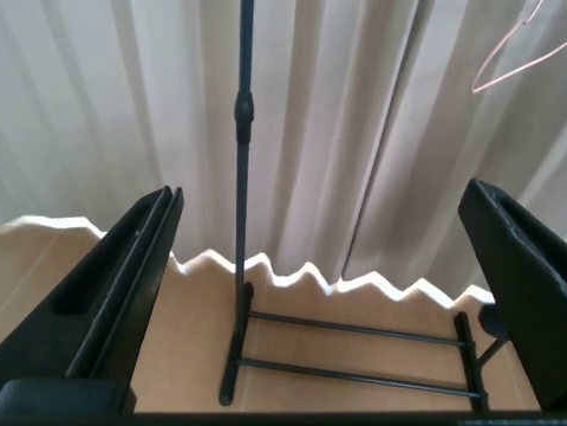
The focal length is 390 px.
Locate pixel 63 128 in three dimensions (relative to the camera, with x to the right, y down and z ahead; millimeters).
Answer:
(-655, -251, 1147)

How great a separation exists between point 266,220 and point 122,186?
0.490 meters

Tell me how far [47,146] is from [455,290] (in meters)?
1.458

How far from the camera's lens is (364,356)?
124.6 centimetres

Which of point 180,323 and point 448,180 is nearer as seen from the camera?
point 448,180

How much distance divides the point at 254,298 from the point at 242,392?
327 millimetres

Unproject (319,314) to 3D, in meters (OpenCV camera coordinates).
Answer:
(0.125, 0.355, 1.353)

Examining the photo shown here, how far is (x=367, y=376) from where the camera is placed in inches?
47.01

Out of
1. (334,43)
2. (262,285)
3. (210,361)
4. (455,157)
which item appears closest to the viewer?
(334,43)

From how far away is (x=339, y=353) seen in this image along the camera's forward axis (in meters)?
1.251

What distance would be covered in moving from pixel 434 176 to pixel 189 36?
0.726 m

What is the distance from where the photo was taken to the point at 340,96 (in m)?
0.934

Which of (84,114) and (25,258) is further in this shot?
(25,258)

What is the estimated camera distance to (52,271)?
1393 millimetres

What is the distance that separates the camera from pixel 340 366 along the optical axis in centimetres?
121.9

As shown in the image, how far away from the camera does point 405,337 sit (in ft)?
4.257

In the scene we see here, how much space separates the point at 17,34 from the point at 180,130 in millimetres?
445

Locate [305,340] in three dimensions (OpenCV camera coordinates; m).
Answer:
(0.071, 0.423, 1.278)

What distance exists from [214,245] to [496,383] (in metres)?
1.057

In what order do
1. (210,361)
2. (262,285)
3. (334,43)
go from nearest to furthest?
(334,43)
(210,361)
(262,285)

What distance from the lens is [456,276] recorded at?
1.344 m

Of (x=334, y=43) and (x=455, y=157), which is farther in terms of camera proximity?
(x=455, y=157)

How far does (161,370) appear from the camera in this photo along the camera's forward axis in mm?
1173
